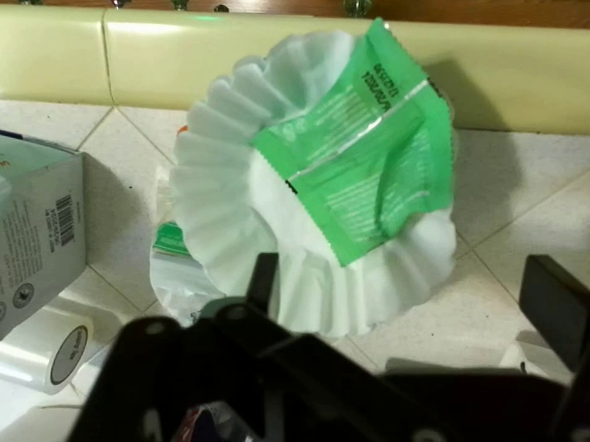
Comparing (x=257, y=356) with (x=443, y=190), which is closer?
(x=257, y=356)

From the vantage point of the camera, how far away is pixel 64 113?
29.4 cm

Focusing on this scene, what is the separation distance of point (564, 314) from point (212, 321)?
0.101m

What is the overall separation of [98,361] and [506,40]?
0.369 metres

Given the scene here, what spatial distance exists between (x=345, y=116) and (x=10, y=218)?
18.8cm

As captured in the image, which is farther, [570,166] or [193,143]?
[570,166]

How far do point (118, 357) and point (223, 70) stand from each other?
20.1 cm

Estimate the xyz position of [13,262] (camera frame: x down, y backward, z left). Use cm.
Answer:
(2.3, -25.6, 15.5)

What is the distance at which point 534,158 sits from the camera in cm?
25.8

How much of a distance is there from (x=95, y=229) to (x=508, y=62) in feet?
0.932

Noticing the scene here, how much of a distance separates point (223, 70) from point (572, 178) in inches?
8.41

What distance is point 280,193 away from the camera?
0.251 meters

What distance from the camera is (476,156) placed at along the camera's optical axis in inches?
10.33

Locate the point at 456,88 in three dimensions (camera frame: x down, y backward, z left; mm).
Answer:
(-74, -246, -89)

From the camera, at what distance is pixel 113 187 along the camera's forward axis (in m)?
0.308

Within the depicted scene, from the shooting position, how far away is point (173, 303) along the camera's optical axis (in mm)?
265

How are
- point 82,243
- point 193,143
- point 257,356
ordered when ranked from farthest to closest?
point 82,243 > point 193,143 > point 257,356

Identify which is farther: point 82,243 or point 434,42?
point 82,243

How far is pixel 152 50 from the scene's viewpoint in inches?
10.43

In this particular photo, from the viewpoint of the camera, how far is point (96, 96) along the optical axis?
0.924 ft

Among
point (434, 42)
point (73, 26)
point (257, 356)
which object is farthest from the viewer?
point (73, 26)

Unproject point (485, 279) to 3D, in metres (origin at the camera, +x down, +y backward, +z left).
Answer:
(0.039, -0.292, -0.125)

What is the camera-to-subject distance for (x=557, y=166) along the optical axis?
257 millimetres
